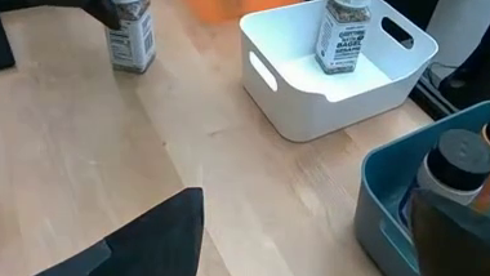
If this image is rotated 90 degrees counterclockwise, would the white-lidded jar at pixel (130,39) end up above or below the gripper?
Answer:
Below
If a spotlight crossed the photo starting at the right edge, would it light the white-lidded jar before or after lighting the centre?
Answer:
After
